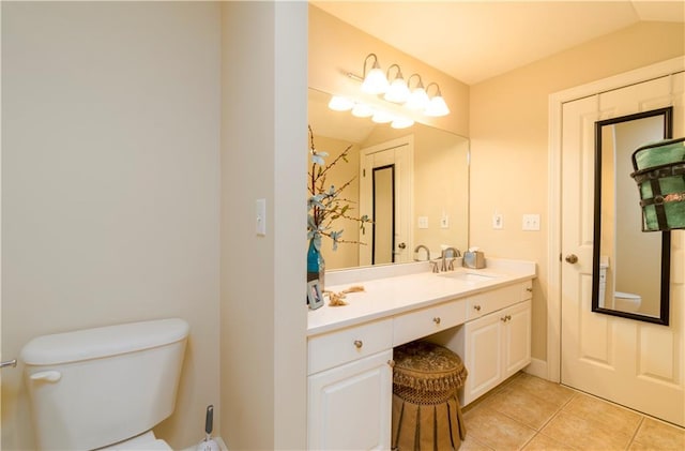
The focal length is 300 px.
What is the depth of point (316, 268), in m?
1.389
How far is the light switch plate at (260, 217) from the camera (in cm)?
102.4
